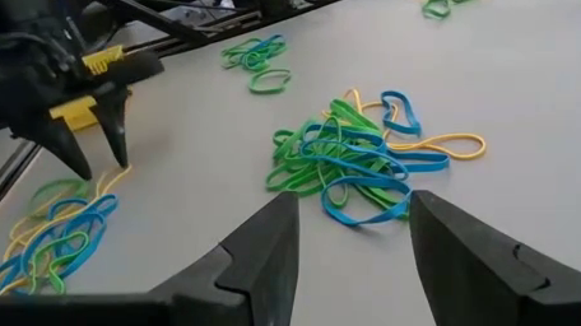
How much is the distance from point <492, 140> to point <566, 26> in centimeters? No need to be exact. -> 21 centimetres
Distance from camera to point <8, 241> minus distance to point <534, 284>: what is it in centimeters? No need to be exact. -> 34 centimetres
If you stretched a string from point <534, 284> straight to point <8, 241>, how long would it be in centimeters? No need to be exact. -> 45 centimetres
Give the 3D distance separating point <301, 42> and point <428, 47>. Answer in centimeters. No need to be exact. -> 20 centimetres
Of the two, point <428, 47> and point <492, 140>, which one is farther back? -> point <428, 47>
